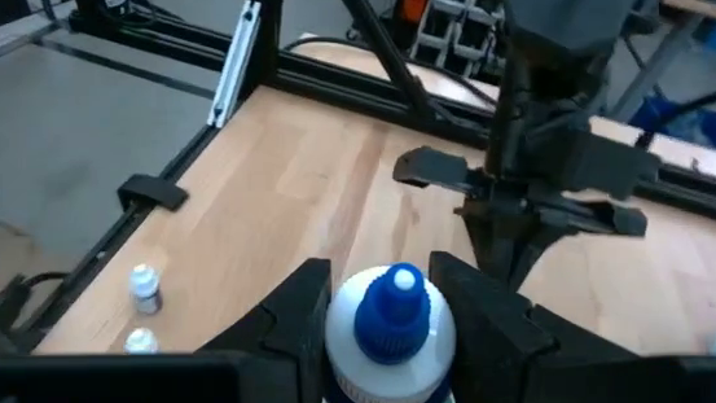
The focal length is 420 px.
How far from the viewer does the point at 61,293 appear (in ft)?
1.01

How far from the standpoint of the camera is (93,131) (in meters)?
1.58

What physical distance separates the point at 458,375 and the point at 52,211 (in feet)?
5.12

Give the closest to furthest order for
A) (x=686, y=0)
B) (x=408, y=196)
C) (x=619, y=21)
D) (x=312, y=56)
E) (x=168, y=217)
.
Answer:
(x=619, y=21)
(x=168, y=217)
(x=408, y=196)
(x=312, y=56)
(x=686, y=0)

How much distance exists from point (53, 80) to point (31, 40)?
38.5 cm

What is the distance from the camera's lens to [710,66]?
119.20 inches

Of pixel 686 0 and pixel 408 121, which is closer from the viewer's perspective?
pixel 408 121

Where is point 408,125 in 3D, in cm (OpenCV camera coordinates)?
(6.4, -9.8, 54.1)

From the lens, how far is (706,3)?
1.61 metres

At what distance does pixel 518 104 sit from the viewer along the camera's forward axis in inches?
11.40

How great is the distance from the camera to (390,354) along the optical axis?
0.08 m

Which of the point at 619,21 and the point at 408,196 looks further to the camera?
the point at 408,196

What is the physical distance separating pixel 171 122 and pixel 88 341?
62.77 inches

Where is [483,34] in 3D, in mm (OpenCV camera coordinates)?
(572, -763, 1933)

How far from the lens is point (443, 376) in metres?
0.09

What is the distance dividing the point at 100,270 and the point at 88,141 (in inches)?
58.38

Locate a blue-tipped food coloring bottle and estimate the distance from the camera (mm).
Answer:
(391,331), 77 mm

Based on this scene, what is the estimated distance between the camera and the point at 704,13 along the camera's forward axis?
5.354 ft
